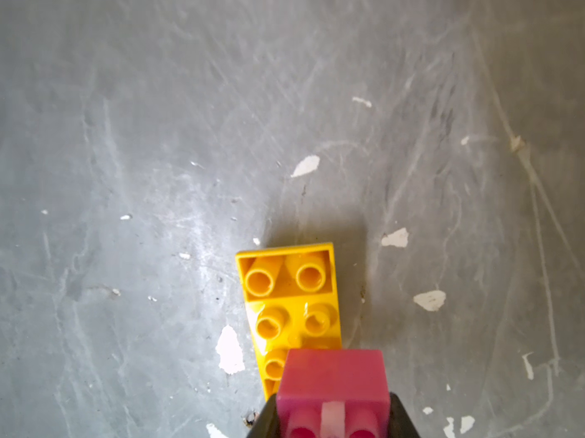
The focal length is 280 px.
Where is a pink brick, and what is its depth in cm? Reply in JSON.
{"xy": [334, 391], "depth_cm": 7.9}
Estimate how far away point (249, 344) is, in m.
0.126
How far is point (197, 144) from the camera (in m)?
0.104
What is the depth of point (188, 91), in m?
0.099
